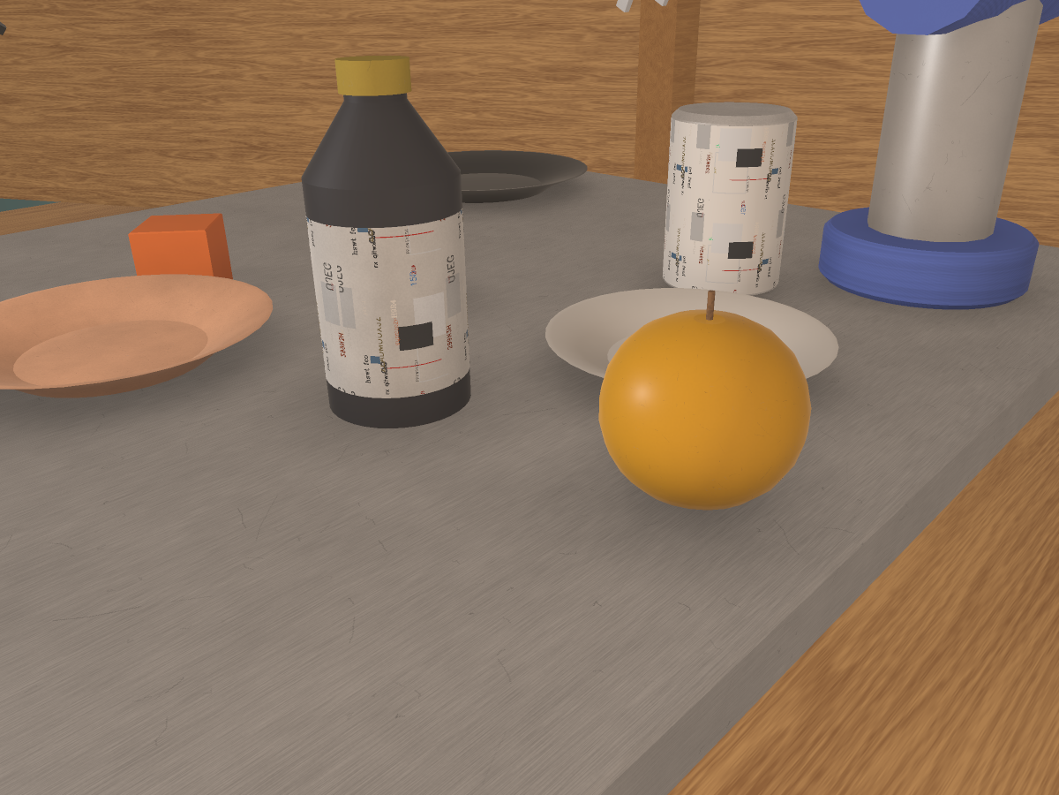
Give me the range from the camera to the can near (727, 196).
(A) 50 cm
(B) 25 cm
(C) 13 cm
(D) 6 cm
A
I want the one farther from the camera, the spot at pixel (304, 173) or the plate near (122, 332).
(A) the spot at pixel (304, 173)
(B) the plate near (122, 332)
B
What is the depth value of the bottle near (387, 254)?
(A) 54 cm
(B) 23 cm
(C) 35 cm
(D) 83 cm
C
